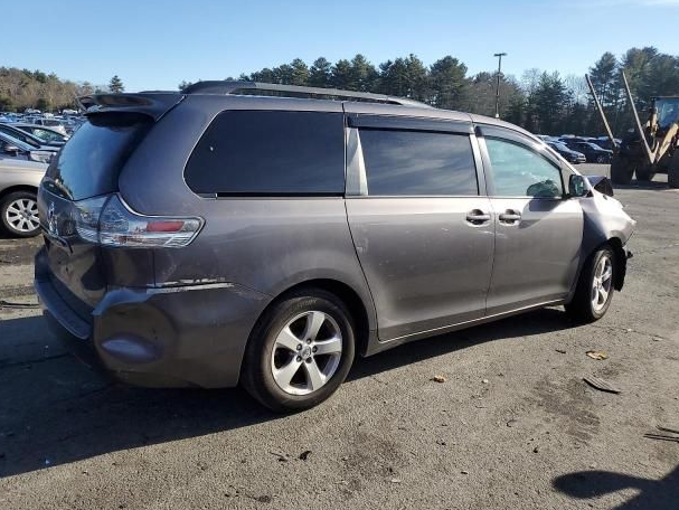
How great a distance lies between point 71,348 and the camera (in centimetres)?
314

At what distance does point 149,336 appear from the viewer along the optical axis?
9.50 ft

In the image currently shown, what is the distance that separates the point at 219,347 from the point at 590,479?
2.06m

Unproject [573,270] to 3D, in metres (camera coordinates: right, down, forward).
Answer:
(2.06, 0.13, 5.01)

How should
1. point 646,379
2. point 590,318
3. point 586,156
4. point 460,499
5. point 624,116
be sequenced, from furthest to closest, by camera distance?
point 624,116, point 586,156, point 590,318, point 646,379, point 460,499

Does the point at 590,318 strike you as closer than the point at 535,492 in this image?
No

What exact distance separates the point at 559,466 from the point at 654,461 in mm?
567

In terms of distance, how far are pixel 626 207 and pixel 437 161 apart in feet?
42.8

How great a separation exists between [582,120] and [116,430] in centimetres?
8122

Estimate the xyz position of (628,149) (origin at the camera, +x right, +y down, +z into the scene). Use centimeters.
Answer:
(1103, -404, 2173)

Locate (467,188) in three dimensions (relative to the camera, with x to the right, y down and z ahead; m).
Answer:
(0.93, -0.49, 4.17)

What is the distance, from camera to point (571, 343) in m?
4.89

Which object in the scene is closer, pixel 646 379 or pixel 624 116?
pixel 646 379

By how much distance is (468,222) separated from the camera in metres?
4.06

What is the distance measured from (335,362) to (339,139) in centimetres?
139

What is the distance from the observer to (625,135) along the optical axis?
22.2 metres

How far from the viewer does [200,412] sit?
3510mm

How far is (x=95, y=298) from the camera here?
9.75 feet

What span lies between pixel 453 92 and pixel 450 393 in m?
72.2

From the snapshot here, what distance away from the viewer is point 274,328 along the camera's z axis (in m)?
3.22

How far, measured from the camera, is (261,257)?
3089mm

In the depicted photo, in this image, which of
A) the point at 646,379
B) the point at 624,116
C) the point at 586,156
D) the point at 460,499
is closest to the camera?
the point at 460,499

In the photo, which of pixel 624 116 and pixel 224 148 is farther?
pixel 624 116
